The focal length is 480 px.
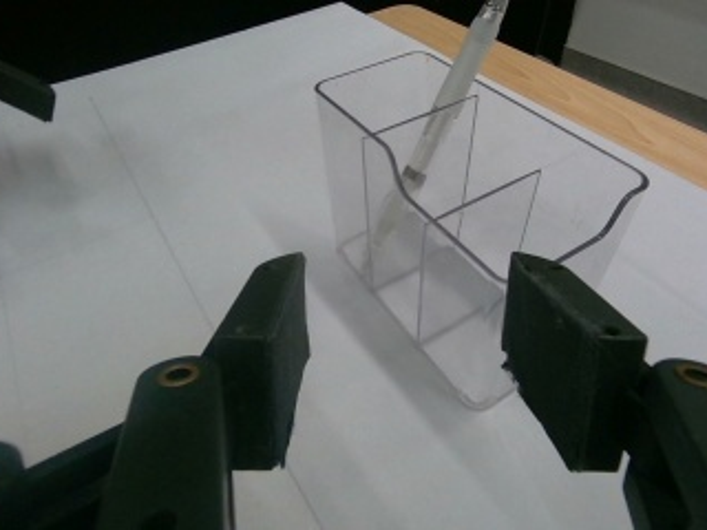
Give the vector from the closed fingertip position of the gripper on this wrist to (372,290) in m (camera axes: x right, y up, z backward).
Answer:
(-0.001, -0.007, -0.143)

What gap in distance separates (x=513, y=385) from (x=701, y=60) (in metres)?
1.657

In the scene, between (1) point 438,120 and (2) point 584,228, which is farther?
(1) point 438,120

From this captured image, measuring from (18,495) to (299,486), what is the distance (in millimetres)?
152

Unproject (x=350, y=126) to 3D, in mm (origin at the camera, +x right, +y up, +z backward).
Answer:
(-1, 55, -192)

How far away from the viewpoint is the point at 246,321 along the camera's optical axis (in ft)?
0.252

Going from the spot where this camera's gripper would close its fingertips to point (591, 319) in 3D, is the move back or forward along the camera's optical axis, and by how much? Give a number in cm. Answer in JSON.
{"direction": "back", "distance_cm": 3.7}

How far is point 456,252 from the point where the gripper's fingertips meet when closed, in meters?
0.055

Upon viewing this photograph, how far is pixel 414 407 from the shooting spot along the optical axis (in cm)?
21.3

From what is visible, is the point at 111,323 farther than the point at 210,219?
No

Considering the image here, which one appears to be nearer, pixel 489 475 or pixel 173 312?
pixel 489 475

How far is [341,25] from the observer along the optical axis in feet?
1.669

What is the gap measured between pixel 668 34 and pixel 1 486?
185.6 centimetres

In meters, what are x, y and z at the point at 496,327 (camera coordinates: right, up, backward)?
(0.049, -0.022, -0.166)

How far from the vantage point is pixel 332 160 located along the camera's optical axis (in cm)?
22.5

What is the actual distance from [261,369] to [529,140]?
160mm

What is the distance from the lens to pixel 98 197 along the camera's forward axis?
1.090 feet

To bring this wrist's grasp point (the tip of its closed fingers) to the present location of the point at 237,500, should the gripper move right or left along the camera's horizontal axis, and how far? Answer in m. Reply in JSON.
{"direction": "left", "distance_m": 0.057}

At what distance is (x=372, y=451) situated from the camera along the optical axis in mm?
201

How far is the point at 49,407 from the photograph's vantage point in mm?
226

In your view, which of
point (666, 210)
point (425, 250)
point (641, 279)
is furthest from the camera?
point (666, 210)

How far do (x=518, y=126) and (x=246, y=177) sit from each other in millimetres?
203

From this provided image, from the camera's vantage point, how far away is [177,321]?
256 millimetres

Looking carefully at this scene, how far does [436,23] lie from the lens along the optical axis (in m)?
0.551

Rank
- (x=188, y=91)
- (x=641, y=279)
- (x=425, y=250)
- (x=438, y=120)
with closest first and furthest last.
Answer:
(x=425, y=250), (x=438, y=120), (x=641, y=279), (x=188, y=91)

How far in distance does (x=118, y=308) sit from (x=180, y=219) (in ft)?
0.239

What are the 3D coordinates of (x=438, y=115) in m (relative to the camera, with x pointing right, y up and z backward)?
(0.036, 0.064, -0.204)
